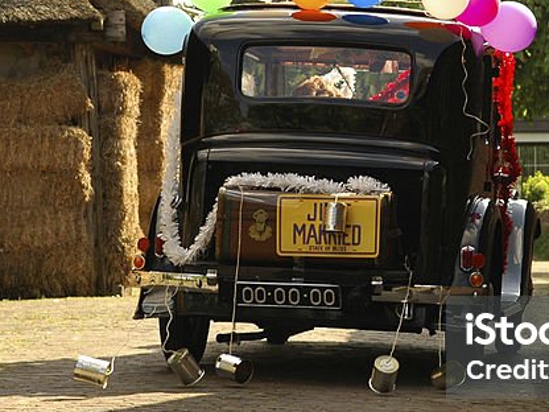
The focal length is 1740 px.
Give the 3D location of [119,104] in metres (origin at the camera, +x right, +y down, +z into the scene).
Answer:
(-1.97, -1.28, 22.15)

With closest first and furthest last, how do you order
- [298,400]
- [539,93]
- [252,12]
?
[298,400] < [252,12] < [539,93]

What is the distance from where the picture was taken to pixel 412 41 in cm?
1232

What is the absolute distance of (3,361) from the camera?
1329 centimetres

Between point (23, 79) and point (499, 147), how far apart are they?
31.4ft

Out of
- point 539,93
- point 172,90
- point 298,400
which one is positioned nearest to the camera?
point 298,400

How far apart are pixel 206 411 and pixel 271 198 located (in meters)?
1.76

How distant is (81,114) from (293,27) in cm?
956

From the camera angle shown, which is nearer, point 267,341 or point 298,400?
point 298,400

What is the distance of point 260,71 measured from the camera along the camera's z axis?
1247 centimetres

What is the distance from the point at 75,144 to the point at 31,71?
124 centimetres

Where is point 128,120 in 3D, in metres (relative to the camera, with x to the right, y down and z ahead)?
(-1.88, -1.10, 22.43)

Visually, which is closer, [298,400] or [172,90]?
[298,400]

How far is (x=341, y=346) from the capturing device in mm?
14677

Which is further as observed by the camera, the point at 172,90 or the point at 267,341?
the point at 172,90

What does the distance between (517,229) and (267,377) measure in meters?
2.35

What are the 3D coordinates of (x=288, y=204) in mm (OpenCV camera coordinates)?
(90, -13, 11259)

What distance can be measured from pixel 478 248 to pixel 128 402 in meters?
2.66

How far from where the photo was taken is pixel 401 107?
39.9 feet

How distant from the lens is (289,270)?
1132 centimetres

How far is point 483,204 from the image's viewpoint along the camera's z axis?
39.5 feet

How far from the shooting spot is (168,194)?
12254 mm

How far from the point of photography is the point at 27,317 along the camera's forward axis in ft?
59.1
